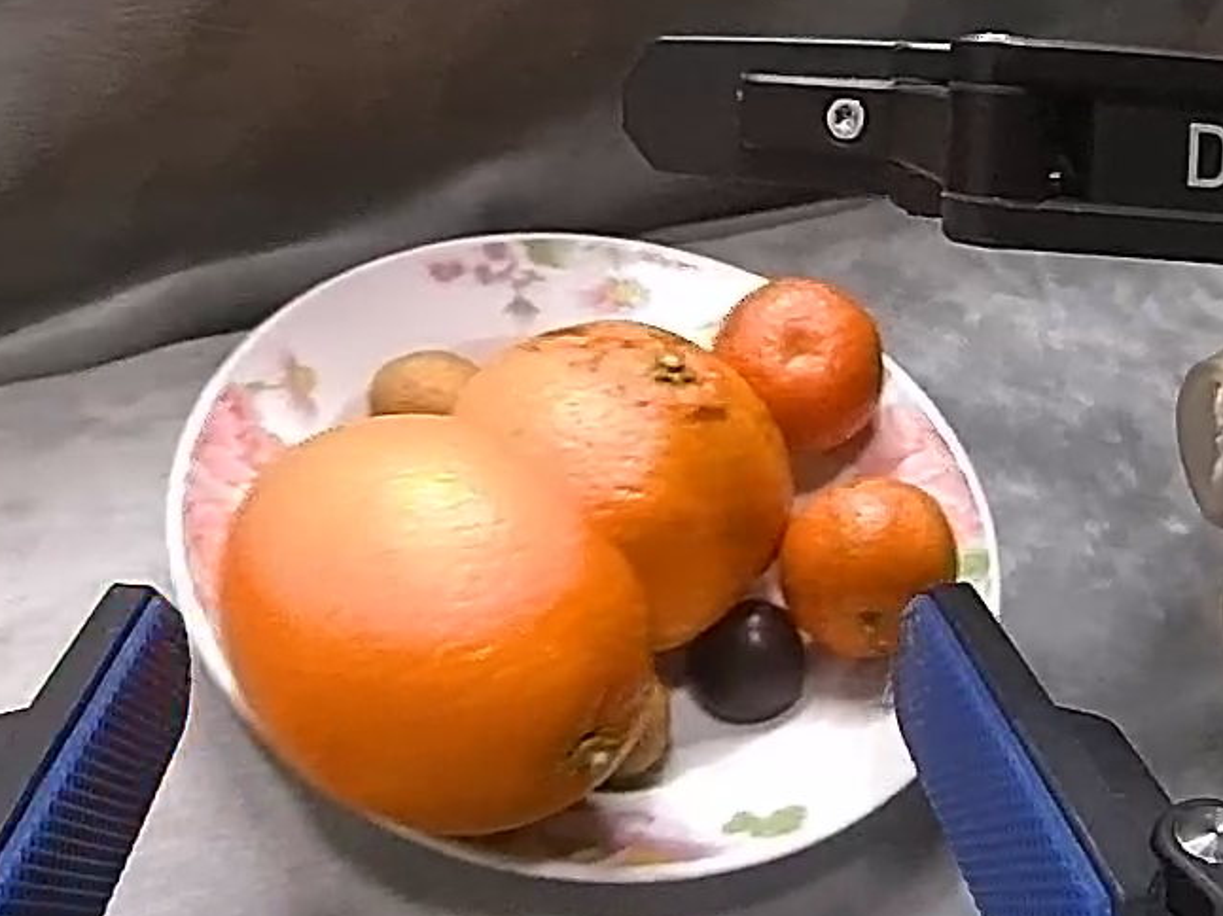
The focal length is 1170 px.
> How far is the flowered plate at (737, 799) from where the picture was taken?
~7.8 inches
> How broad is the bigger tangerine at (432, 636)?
~2.7 inches
